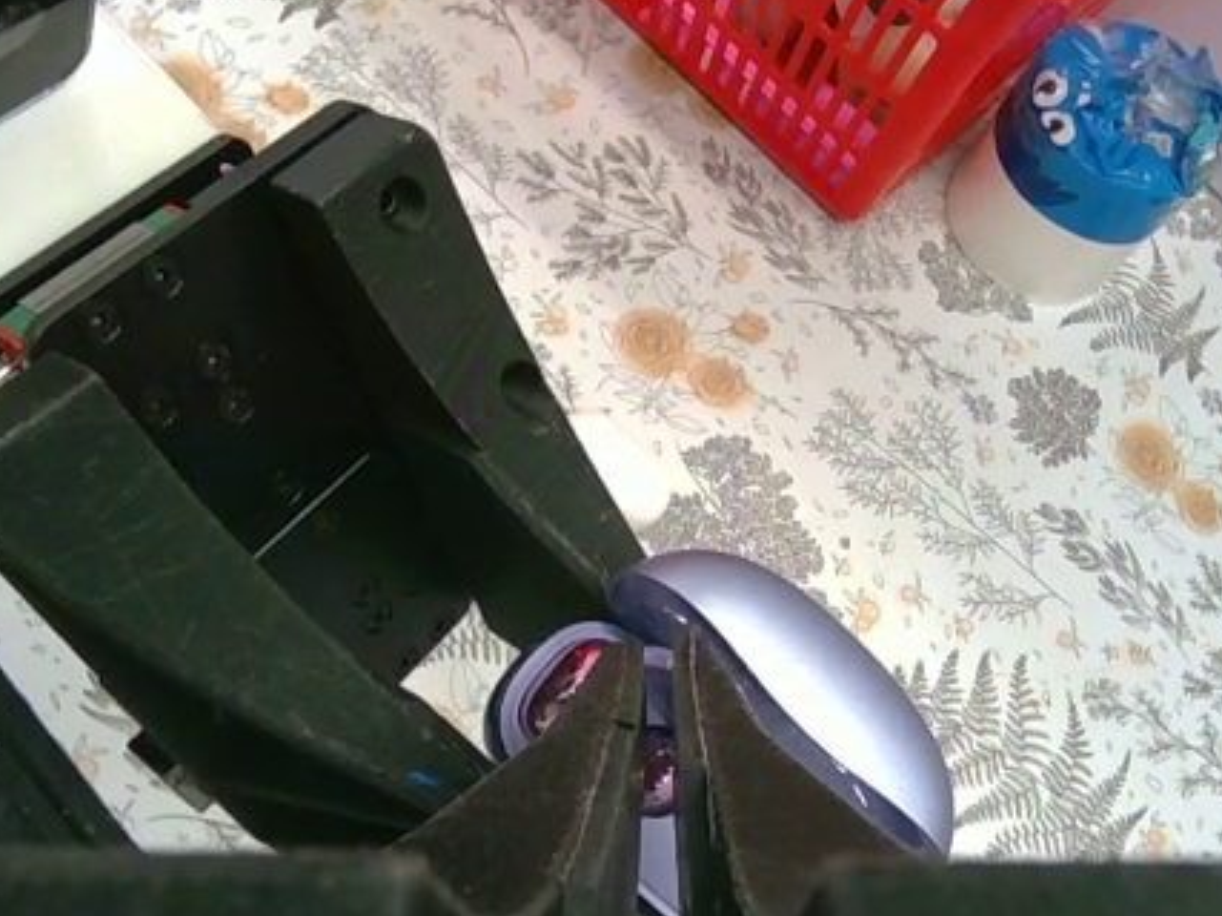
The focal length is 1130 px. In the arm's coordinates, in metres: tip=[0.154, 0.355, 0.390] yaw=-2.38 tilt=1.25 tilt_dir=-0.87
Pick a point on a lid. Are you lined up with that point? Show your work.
Lid: at (854, 725)
Going straight down, the gripper lands at: (507, 870)
Gap right in the picture ≈ 0.028 m
Gap up in the picture ≈ -0.007 m, after correcting for the viewing angle (in raw pixels, the point is above the landing spot)
Picture right, in the arm's axes = (cos(yaw), sin(yaw)) = (cos(-2.38), sin(-2.38)) = (-0.724, -0.690)
Picture up, in the arm's axes = (-sin(yaw), cos(yaw)) = (0.690, -0.724)
Move = gap right × picture right + gap up × picture up = 0.028 × (-0.724, -0.690) + (-0.007) × (0.690, -0.724) = (-0.025, -0.014) m
Target = tip + move = (0.154, 0.355) + (-0.025, -0.014) = (0.129, 0.341) m
Length of the move = √((-0.025)² + (-0.014)²) = 0.029 m
Lined up (within 0.02 m)? 0.029 ≥ 0.02, so no
